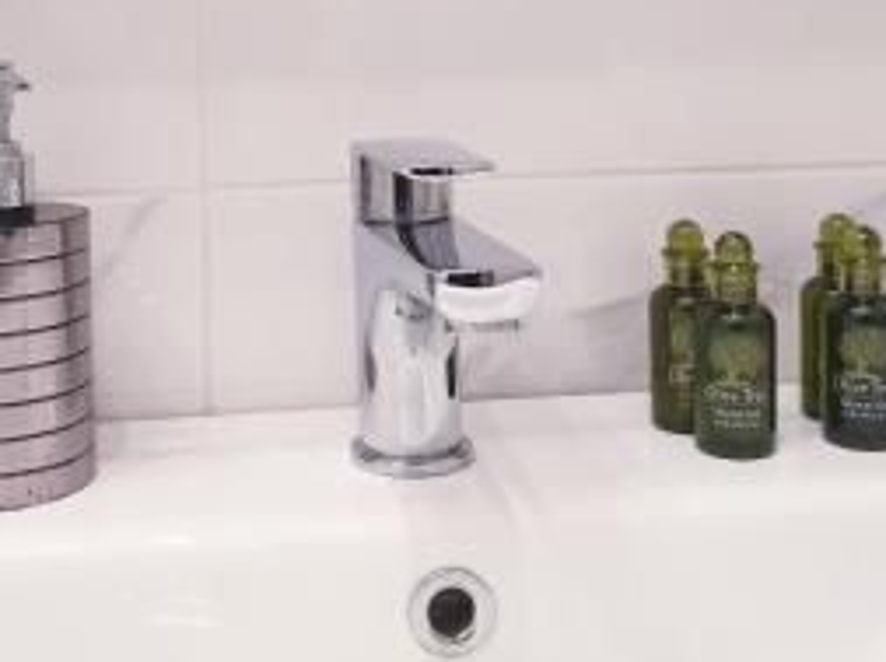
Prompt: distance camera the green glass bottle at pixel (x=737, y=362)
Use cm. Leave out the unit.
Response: 88.1

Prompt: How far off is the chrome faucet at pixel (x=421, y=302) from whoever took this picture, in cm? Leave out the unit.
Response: 85.3

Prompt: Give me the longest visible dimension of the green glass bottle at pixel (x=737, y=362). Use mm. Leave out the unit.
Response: 92

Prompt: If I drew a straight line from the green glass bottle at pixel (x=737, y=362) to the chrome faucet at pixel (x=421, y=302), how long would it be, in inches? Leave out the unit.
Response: 5.5

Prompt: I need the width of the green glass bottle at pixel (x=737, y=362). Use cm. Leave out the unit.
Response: 3.2

